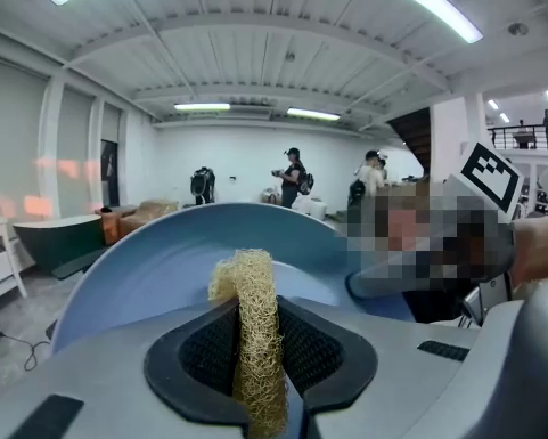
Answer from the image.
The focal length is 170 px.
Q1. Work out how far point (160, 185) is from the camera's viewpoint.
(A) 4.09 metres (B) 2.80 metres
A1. A

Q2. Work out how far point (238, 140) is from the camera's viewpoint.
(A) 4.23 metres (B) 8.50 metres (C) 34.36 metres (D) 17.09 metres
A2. A

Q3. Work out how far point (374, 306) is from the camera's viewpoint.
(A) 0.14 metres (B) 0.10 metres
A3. A

